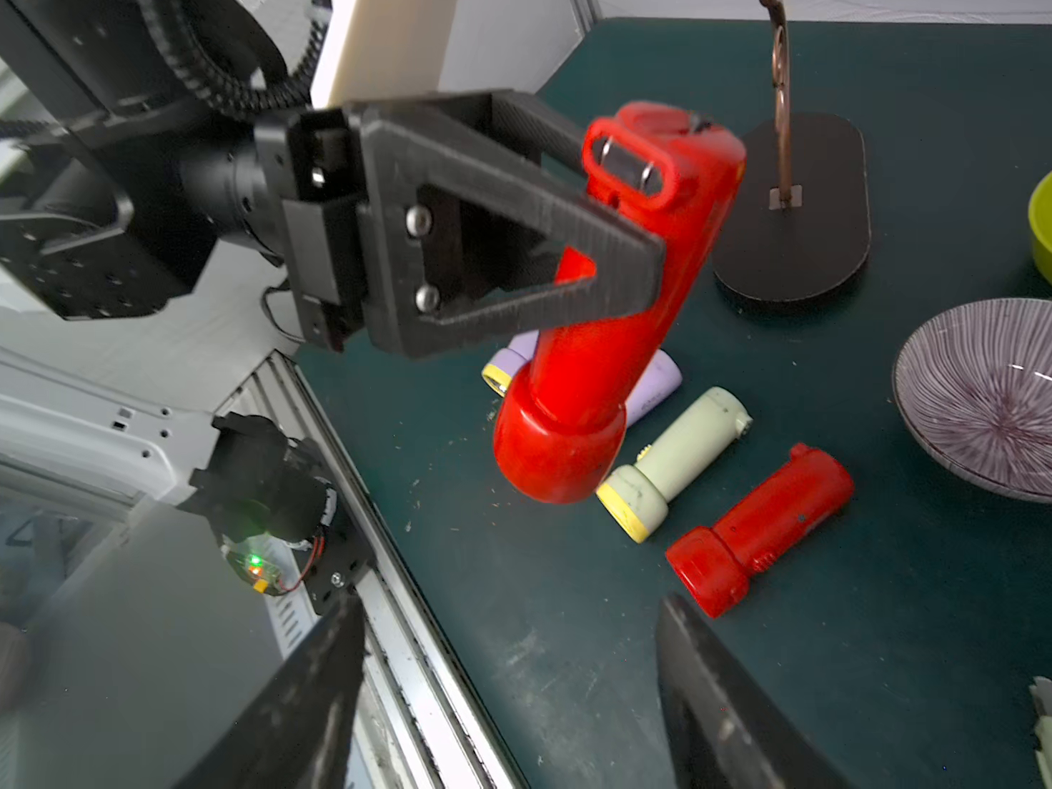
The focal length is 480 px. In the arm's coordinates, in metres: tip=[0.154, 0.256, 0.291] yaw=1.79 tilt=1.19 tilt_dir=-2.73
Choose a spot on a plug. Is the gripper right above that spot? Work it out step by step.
Plug: at (624, 165)
Going straight down, the gripper lands at: (704, 725)
Gap right in the image ≈ 0.044 m (measured in the arm's xy plane; from this camera angle, the point appears left of the landing spot)
Gap up in the image ≈ 0.082 m
Image right, in the arm's axes = (cos(yaw), sin(yaw)) = (cos(1.79), sin(1.79)) = (-0.217, 0.976)
Image up, in the arm's axes = (-sin(yaw), cos(yaw)) = (-0.976, -0.217)
Move = gap right · image right + gap up · image up = 0.044 · (-0.217, 0.976) + 0.082 · (-0.976, -0.217) = (-0.090, 0.025) m
New position = tip + move = (0.154, 0.256) + (-0.090, 0.025) = (0.064, 0.281) m
Distance to move = √((-0.090)² + 0.025²) = 0.093 m
Lined up (within 0.02 m)? 0.093 ≥ 0.02, so no
